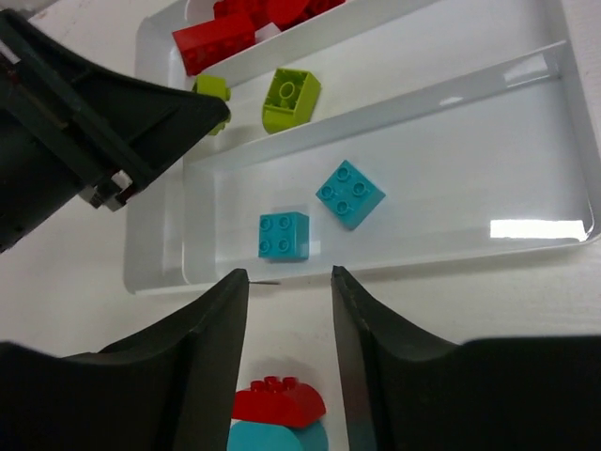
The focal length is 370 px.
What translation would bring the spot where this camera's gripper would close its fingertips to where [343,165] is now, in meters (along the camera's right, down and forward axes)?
(0.032, -0.060, 0.092)

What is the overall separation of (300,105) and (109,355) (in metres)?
0.23

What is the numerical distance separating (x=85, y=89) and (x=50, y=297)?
1.146ft

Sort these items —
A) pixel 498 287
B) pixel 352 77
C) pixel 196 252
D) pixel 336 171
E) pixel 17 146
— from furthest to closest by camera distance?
1. pixel 196 252
2. pixel 352 77
3. pixel 336 171
4. pixel 498 287
5. pixel 17 146

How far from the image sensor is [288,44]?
0.941 ft

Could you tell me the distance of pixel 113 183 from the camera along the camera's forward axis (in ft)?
0.63

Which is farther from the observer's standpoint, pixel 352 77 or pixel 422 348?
pixel 352 77

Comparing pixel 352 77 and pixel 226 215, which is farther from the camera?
pixel 226 215

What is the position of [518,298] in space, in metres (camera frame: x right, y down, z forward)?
(0.120, 0.039, 0.204)

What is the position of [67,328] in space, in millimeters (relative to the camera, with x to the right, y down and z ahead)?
(-266, 113, 416)

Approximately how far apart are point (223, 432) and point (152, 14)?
38.1 cm

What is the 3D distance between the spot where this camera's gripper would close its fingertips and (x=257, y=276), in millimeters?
145

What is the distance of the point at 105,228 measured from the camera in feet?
1.34

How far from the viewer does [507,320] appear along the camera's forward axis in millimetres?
205

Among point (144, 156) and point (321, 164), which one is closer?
point (144, 156)

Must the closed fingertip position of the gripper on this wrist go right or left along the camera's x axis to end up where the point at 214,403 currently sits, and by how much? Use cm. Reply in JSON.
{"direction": "left", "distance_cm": 1.7}

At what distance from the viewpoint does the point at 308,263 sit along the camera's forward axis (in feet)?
0.89

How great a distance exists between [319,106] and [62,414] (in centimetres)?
27.4

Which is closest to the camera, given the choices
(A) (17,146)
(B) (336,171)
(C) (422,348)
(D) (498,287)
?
(C) (422,348)

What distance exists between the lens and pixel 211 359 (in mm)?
90

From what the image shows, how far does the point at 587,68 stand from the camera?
204mm

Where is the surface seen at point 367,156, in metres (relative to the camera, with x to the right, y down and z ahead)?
(0.046, -0.050, 0.260)

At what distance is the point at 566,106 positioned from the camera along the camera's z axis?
8.00 inches

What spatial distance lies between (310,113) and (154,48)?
0.21 meters

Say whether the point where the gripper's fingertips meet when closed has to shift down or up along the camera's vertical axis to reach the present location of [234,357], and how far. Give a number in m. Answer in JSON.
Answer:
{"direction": "down", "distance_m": 0.022}

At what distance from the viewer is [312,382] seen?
257mm

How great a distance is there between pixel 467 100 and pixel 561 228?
0.307 feet
